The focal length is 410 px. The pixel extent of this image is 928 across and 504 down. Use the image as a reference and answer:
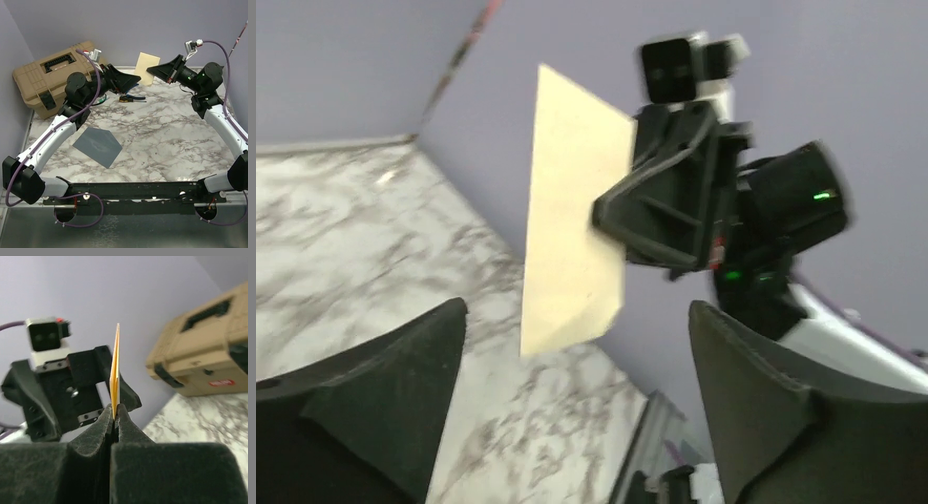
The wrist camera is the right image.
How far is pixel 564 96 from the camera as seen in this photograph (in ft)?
0.532

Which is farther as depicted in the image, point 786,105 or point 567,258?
point 786,105

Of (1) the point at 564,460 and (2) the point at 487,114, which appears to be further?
(2) the point at 487,114

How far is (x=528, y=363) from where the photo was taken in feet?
2.249

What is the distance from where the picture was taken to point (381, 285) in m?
0.584

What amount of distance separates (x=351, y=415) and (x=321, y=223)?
2.006 feet

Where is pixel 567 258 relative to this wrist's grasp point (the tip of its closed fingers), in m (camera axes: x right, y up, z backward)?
(-0.005, 0.018, -0.021)

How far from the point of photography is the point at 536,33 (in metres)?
0.732

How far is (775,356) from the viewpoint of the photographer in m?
0.093

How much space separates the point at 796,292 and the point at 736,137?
176 mm

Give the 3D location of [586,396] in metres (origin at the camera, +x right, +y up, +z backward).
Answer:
(-0.015, -0.248, -0.733)

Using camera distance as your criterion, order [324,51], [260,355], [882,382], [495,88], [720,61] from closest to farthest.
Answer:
[720,61], [882,382], [260,355], [324,51], [495,88]

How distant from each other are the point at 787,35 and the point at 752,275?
18.44 inches

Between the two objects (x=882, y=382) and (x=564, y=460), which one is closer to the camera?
(x=882, y=382)

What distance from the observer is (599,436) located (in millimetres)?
692

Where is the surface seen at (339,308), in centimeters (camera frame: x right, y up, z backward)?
(-32.6, -6.6, -51.9)

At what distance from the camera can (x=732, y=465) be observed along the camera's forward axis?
105 millimetres

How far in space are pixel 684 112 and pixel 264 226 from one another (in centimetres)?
55.0

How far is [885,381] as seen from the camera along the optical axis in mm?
371

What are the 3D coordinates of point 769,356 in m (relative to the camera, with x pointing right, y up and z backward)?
(0.040, -0.023, -0.093)

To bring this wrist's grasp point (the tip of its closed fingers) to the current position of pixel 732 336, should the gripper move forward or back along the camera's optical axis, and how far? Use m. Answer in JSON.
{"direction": "back", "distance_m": 0.042}

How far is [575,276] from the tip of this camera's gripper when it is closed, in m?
0.027

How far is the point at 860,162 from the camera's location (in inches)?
24.32

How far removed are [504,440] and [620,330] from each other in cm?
36.2

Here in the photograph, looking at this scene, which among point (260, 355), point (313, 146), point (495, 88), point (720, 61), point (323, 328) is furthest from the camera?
point (495, 88)

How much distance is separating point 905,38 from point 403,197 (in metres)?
0.805

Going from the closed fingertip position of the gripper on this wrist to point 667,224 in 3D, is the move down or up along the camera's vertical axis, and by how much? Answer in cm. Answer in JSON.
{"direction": "up", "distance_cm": 3.7}
